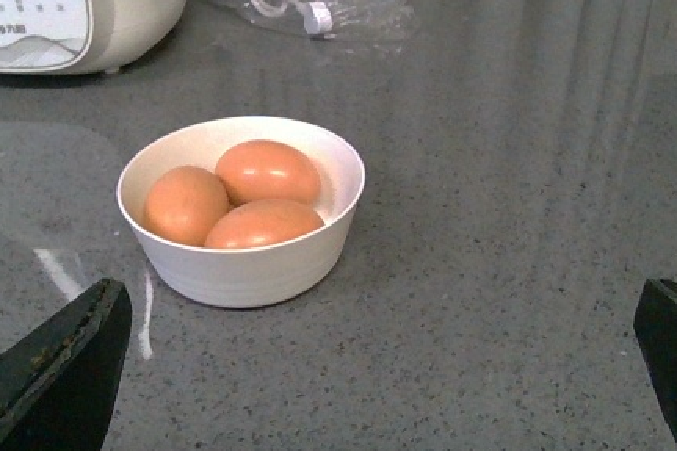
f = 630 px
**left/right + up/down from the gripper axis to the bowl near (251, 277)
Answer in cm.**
3.8 centimetres to the left and 10.7 centimetres down.

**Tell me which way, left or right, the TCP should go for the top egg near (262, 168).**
Left.

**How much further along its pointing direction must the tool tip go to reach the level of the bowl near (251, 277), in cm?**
12.7 centimetres.

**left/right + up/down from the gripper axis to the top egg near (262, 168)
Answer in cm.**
3.8 centimetres to the left and 9.4 centimetres down.

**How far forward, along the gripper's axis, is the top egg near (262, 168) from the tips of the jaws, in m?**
0.195 metres.

